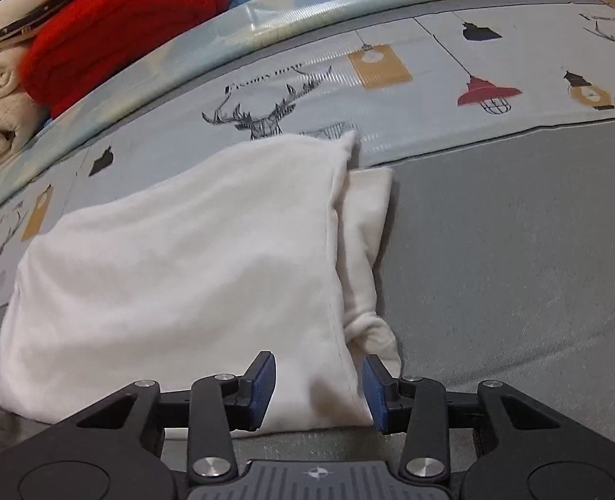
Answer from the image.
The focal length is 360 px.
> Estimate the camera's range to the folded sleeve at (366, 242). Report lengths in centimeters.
26.3 centimeters
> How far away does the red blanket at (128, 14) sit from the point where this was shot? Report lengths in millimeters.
614 millimeters
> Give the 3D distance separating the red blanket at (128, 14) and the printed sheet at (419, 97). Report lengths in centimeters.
68.7 centimeters
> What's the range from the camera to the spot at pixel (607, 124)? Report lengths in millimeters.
262 millimeters
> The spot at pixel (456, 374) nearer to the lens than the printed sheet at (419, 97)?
yes
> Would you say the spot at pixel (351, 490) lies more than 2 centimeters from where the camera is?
yes
